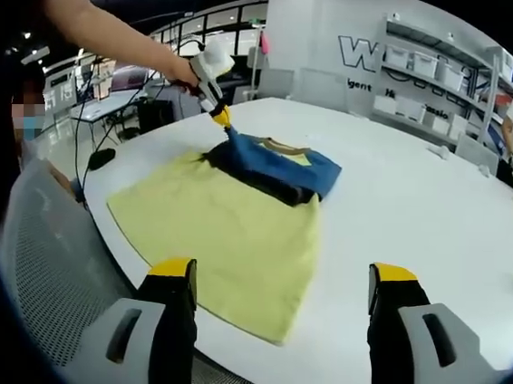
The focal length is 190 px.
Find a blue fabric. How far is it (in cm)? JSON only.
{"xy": [317, 177], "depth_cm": 34.8}
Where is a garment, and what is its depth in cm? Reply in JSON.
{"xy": [253, 244], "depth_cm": 23.9}
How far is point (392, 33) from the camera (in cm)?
163.2
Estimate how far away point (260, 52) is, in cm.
234.3
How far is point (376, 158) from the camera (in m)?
0.53
